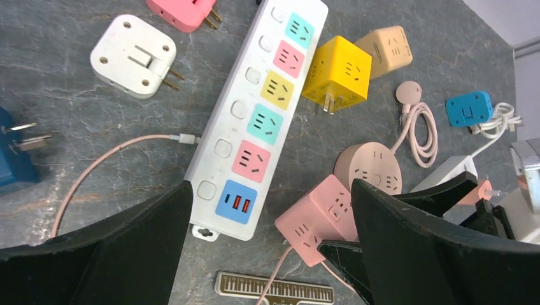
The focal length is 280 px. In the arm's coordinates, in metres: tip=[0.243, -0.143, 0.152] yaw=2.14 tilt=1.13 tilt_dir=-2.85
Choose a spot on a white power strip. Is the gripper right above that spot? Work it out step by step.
White power strip: at (229, 174)
Going straight down, the gripper lands at: (208, 192)
Error right in the image ≈ 0.019 m
Error up in the image ≈ 0.018 m
Image right, in the arm's axes = (cos(yaw), sin(yaw)) = (cos(2.14), sin(2.14)) = (-0.539, 0.842)
Image up, in the arm's axes = (-sin(yaw), cos(yaw)) = (-0.842, -0.539)
Move = error right × image right + error up × image up = 0.019 × (-0.539, 0.842) + 0.018 × (-0.842, -0.539) = (-0.025, 0.006) m
New position = tip + move = (0.243, -0.143) + (-0.025, 0.006) = (0.218, -0.137) m
Distance to move = √((-0.025)² + 0.006²) = 0.026 m
Lined up (within 0.02 m)? 0.026 ≥ 0.02, so no
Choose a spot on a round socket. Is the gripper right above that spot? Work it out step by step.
Round socket: at (366, 162)
Going straight down, the gripper lands at: (208, 192)
Error right in the image ≈ 0.201 m
Error up in the image ≈ 0.040 m
Image right, in the arm's axes = (cos(yaw), sin(yaw)) = (cos(2.14), sin(2.14)) = (-0.539, 0.842)
Image up, in the arm's axes = (-sin(yaw), cos(yaw)) = (-0.842, -0.539)
Move = error right × image right + error up × image up = 0.201 × (-0.539, 0.842) + 0.040 × (-0.842, -0.539) = (-0.142, 0.148) m
New position = tip + move = (0.243, -0.143) + (-0.142, 0.148) = (0.101, 0.005) m
Distance to move = √((-0.142)² + 0.148²) = 0.205 m
Lined up (within 0.02 m)? 0.205 ≥ 0.02, so no
